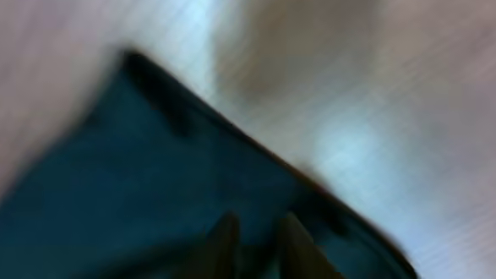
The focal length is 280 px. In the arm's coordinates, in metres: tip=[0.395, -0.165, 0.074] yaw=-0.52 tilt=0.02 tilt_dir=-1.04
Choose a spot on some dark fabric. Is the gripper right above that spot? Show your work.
Dark fabric: at (133, 186)
Going straight down, the gripper lands at: (255, 128)
Error right in the image: about -0.084 m
Error up in the image: about -0.045 m
Image right, in the arm's axes = (cos(yaw), sin(yaw)) = (cos(-0.52), sin(-0.52)) = (0.868, -0.497)
Image up, in the arm's axes = (-sin(yaw), cos(yaw)) = (0.497, 0.868)
Move = error right * image right + error up * image up = -0.084 * (0.868, -0.497) + (-0.045) * (0.497, 0.868) = (-0.095, 0.003) m
Goal = tip + move = (0.395, -0.165) + (-0.095, 0.003) = (0.300, -0.162) m
Length of the move = sqrt((-0.095)^2 + 0.003^2) = 0.095 m
Lined up (within 0.02 m)? 0.095 >= 0.02, so no
